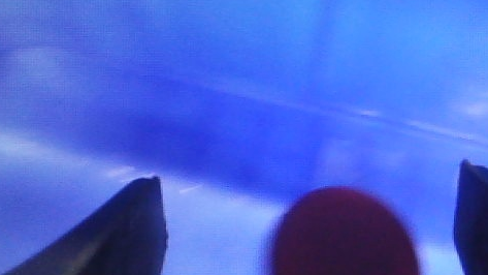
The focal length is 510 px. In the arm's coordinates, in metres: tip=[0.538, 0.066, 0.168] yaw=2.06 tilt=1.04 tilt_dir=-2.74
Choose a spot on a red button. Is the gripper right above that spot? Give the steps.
Red button: at (347, 258)
Going straight down, the gripper lands at: (307, 229)
Error right in the image ≈ 0.010 m
Error up in the image ≈ -0.007 m
Image right, in the arm's axes = (cos(yaw), sin(yaw)) = (cos(2.06), sin(2.06)) = (-0.470, 0.883)
Image up, in the arm's axes = (-sin(yaw), cos(yaw)) = (-0.883, -0.470)
Move = error right × image right + error up × image up = 0.010 × (-0.470, 0.883) + (-0.007) × (-0.883, -0.470) = (0.001, 0.012) m
New position = tip + move = (0.538, 0.066) + (0.001, 0.012) = (0.539, 0.078) m
Distance to move = √(0.001² + 0.012²) = 0.012 m
Lined up (within 0.02 m)? 0.012 < 0.02, so yes
